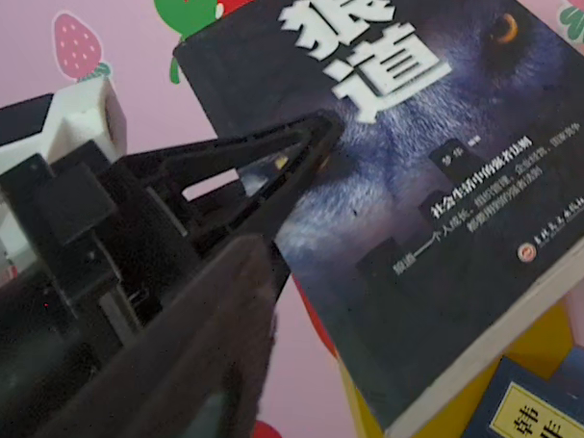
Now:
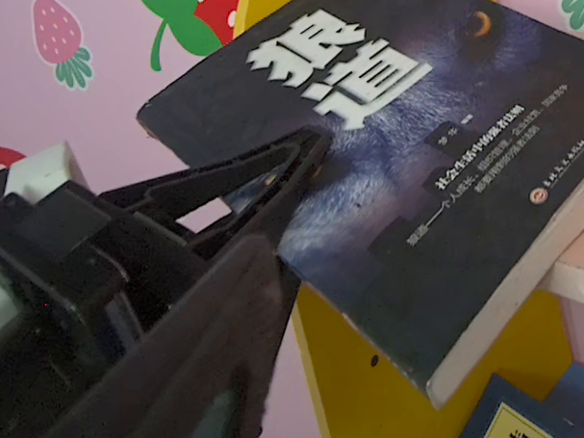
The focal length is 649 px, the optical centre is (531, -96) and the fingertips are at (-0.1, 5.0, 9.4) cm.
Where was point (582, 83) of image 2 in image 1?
out of view
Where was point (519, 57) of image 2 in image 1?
[538, 77]
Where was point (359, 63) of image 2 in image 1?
[383, 46]
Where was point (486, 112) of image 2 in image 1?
[494, 136]
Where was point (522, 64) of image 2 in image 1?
[540, 86]
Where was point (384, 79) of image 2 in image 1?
[403, 71]
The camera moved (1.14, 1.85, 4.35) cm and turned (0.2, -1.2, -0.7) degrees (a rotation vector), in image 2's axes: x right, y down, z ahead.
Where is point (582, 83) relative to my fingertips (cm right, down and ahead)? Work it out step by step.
Match in image 1: out of view, so can't triangulate
Estimated depth ~ 28.3 cm
Right of the camera ~ 2.2 cm
Down from the camera ~ 7.3 cm
From the fingertips = (right, down, depth) - fingertips = (2.2, 7.3, 28.3) - (-0.1, 5.0, 9.4) = (2.3, 2.3, 18.9) cm
If I closed now, would that point be between the fingertips? no
